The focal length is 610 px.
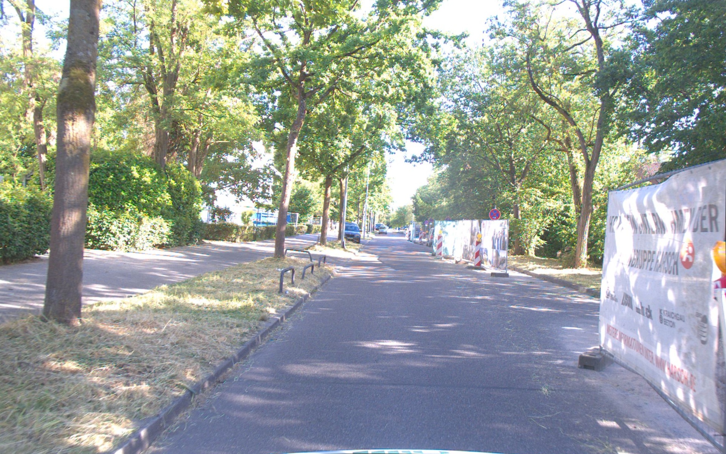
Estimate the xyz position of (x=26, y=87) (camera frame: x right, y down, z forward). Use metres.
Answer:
(-10.63, -4.02, 18.96)

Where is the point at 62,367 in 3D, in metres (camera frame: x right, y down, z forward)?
(-2.56, 1.15, 5.10)

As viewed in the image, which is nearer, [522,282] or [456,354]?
[456,354]

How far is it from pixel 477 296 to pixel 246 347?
7877mm

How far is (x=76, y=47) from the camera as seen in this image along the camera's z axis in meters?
6.50

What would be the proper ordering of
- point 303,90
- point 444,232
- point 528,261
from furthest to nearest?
point 444,232 → point 528,261 → point 303,90

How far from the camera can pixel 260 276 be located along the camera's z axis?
14.6 m

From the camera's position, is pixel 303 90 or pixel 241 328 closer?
pixel 241 328

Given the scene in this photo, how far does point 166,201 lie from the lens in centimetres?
2300

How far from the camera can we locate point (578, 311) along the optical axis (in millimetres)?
12438

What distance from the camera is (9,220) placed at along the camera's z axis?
12.5 meters

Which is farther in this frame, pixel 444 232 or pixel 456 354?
pixel 444 232

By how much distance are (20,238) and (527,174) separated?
31553mm

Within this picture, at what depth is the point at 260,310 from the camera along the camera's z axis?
961cm

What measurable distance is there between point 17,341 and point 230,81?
53.3 ft

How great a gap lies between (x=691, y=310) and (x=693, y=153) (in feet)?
10.9

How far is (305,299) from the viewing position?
12.2 meters

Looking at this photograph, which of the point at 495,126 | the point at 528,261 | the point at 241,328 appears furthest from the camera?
the point at 495,126

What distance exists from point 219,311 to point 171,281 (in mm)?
4491

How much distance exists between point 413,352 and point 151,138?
21.7 meters

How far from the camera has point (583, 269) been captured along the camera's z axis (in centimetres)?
2435

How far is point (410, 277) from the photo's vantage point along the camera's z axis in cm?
1905

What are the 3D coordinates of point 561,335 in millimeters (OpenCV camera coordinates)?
(2923, 1618, 9271)
